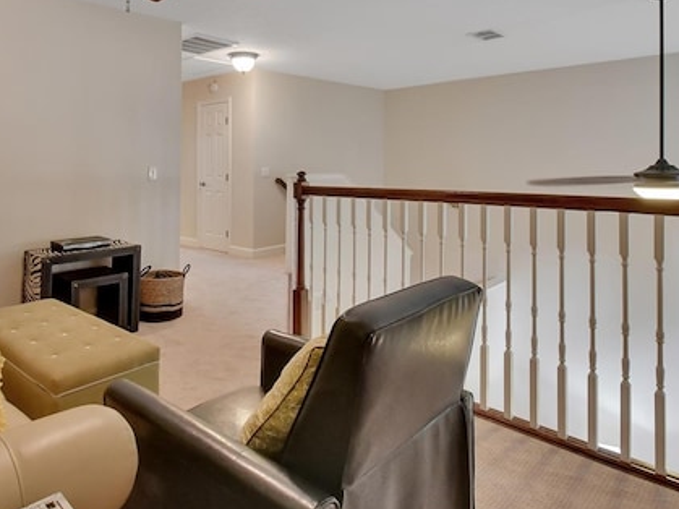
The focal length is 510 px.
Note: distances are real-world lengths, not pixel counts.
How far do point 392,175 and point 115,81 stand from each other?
185 inches

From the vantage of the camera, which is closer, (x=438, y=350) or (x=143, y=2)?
(x=438, y=350)

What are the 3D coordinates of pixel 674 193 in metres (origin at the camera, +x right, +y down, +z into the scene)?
(2.23, -0.41, 3.43)

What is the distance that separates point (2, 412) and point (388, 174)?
703cm

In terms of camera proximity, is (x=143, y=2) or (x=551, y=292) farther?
(x=551, y=292)

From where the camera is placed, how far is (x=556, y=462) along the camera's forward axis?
2.08m

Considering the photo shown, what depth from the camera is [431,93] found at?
7011 mm

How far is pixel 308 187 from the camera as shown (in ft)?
10.3

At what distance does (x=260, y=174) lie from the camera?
6.15m

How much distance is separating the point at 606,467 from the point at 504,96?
5187mm

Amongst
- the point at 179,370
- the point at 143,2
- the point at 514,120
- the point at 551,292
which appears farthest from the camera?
the point at 514,120

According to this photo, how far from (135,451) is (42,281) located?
8.11 ft

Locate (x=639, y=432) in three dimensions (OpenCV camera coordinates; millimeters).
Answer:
(2647, 1559, 4682)

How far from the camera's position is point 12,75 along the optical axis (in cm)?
321

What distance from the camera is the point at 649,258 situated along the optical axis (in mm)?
5046

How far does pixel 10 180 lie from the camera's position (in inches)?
129

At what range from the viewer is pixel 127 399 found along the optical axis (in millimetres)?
1273

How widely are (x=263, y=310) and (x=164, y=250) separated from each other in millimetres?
984

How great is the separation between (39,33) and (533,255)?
3.43m

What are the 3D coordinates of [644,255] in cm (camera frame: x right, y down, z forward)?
(300, 0, 511)

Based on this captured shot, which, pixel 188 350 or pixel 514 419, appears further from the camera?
pixel 188 350

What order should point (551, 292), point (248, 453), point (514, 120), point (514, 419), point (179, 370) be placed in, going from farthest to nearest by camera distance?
point (514, 120) → point (551, 292) → point (179, 370) → point (514, 419) → point (248, 453)

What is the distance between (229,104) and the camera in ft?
20.4
